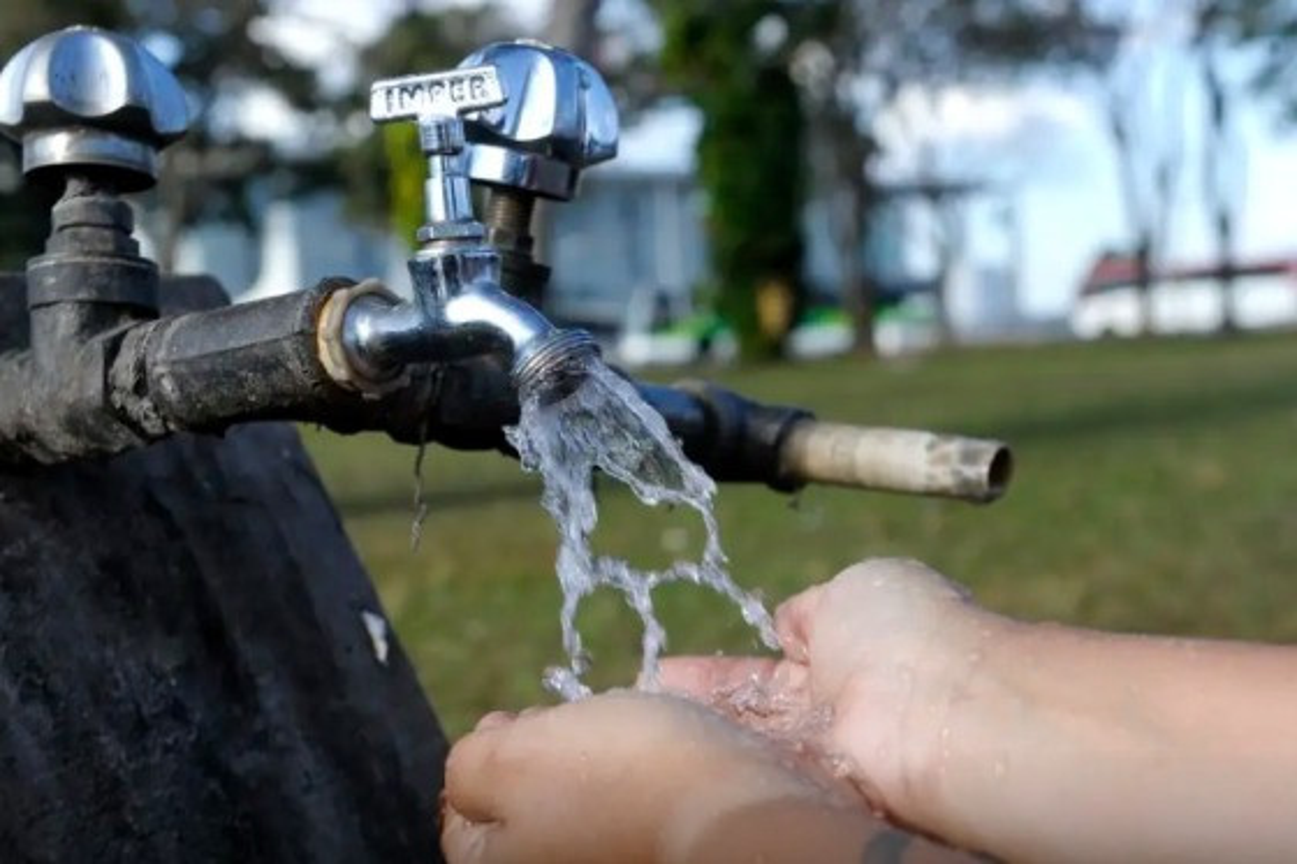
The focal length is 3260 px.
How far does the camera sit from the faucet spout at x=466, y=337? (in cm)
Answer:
102.2 cm
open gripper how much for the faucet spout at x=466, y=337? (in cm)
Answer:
2.3 cm
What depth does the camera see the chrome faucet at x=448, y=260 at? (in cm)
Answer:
102.6 cm
